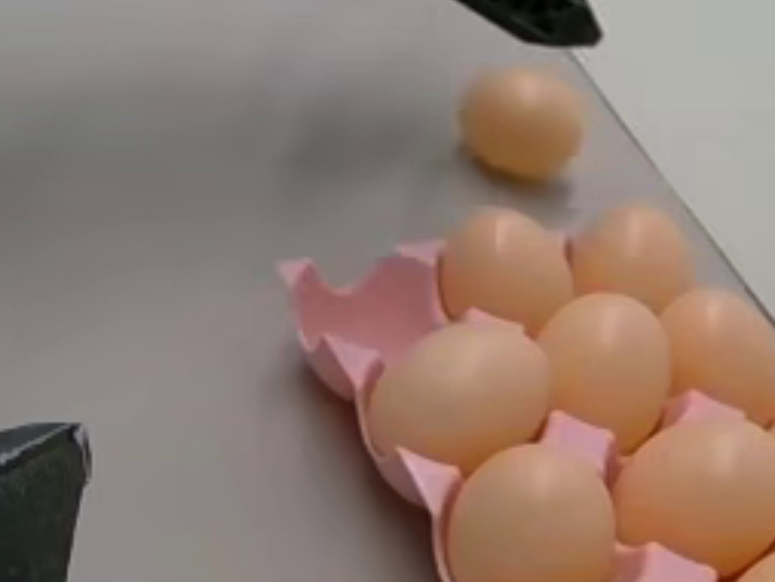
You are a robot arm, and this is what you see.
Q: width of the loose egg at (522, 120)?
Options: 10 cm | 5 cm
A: 5 cm
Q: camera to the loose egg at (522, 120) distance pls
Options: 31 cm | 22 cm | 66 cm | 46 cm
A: 46 cm
